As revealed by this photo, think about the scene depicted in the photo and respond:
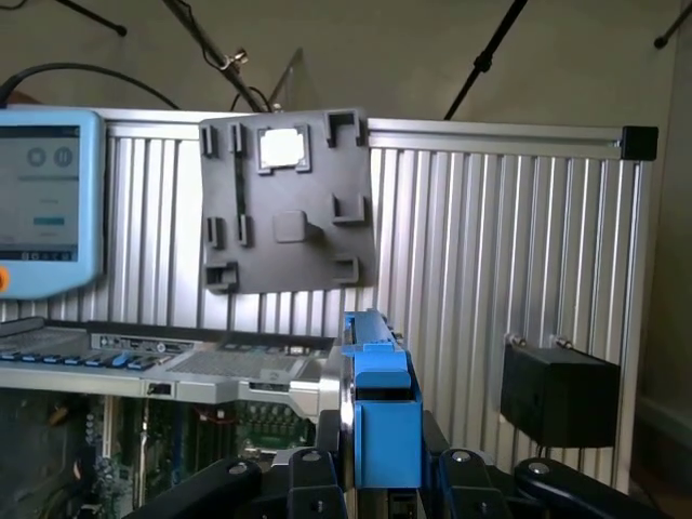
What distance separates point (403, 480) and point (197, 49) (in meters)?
1.571

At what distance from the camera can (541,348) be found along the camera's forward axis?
1.592 ft

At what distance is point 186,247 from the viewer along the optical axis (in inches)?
21.05

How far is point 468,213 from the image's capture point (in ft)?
1.691

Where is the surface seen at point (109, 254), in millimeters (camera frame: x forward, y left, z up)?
(538, 300, 13)

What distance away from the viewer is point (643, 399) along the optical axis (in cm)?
126.1

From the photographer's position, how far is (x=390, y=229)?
520mm

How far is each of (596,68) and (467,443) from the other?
4.378 feet

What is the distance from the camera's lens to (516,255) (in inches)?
20.16

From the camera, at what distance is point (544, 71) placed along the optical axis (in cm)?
134.0

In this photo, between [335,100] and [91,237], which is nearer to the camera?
[91,237]

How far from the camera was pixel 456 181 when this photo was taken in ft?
1.690

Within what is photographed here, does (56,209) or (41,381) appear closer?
(41,381)

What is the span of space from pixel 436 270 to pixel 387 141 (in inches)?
6.65

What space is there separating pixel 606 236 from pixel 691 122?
108.8 cm

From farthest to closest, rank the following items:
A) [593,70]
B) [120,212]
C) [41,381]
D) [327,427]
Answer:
[593,70] > [120,212] > [41,381] > [327,427]

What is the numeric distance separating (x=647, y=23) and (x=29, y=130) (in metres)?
1.670

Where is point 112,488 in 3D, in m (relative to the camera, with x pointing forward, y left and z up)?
(0.528, 0.291, -0.281)

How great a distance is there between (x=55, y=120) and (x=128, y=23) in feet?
3.817

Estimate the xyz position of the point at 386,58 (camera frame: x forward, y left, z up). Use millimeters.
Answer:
(1363, -133, 662)

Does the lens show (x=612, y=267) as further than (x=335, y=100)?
No

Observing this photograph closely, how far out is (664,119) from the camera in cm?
131.7

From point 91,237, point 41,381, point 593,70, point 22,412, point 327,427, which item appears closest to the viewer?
point 327,427
